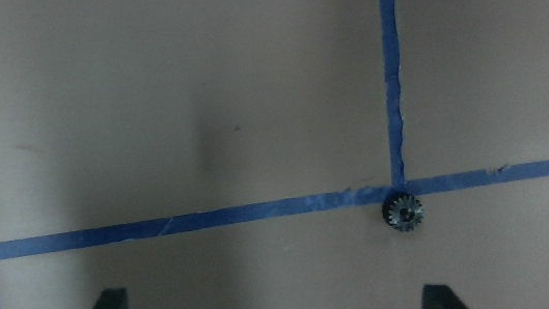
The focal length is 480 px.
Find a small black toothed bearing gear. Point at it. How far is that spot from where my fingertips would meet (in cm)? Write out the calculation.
Where the fingertips would meet: pixel (271, 297), depth ≈ 16.0 cm
Small black toothed bearing gear: pixel (403, 208), depth ≈ 27.5 cm
Ahead = object depth - fingertip depth = 27.5 - 16.0 = 11.5 cm
Right of the fingertips ≈ 8.4 cm
Down from the fingertips ≈ -1.0 cm
Straight-line distance = √(ahead² + right² + down²) = √(11.5² + 8.4² + (-1.0)²) = 14.3 cm
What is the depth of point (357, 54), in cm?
26.6
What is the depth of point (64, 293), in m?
0.259
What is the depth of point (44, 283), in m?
0.258
